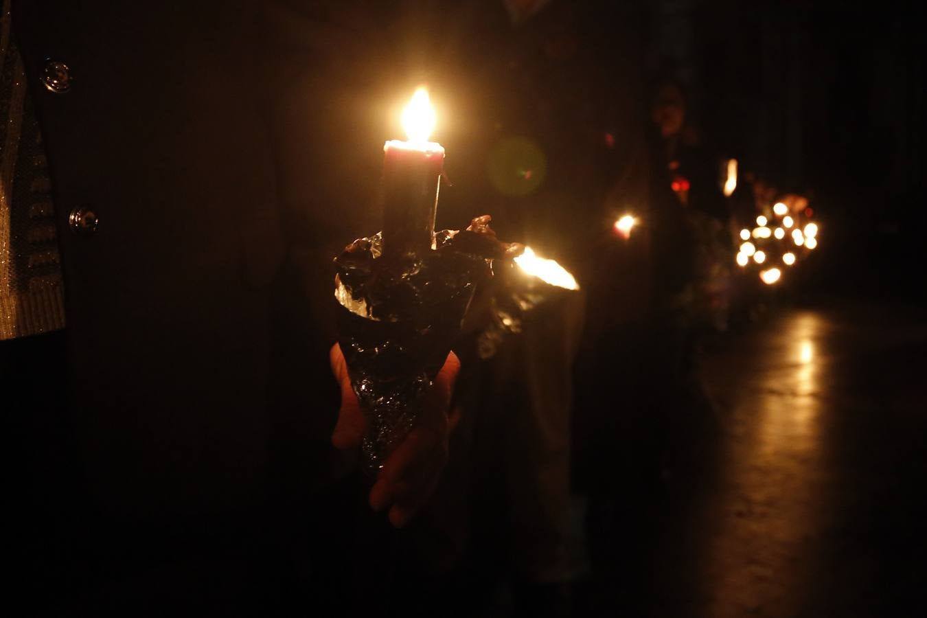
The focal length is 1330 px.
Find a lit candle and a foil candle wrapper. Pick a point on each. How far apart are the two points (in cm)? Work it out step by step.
Lit candle: at (410, 182), depth ~ 70.7 cm
Foil candle wrapper: at (403, 325), depth ~ 75.6 cm
Offset in the image plane ~ 7.7 cm
Depth offset = 75.6 - 70.7 = 4.9 cm
Distance = sqrt(offset in the image plane**2 + depth offset**2) = sqrt(7.7**2 + 4.9**2) = 9.1 cm
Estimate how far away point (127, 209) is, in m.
0.896
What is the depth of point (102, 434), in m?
0.910
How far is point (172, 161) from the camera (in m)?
0.906
